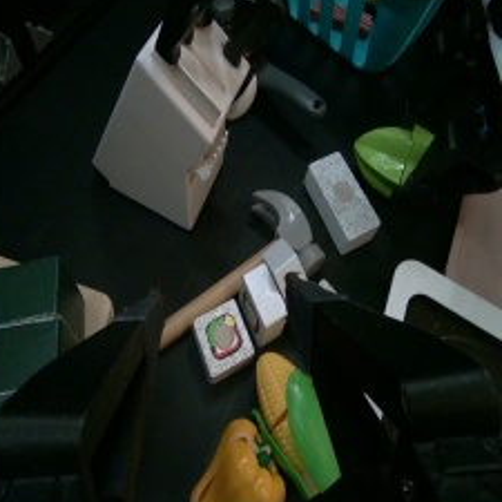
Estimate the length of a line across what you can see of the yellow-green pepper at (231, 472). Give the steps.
Actual size: about 5.1 cm
Edge pixels: (204, 472), (277, 472)
Size in the image = 277 - 204 = 73 px
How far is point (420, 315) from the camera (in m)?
0.273
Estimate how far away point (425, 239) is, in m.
0.329
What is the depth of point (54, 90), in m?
0.402
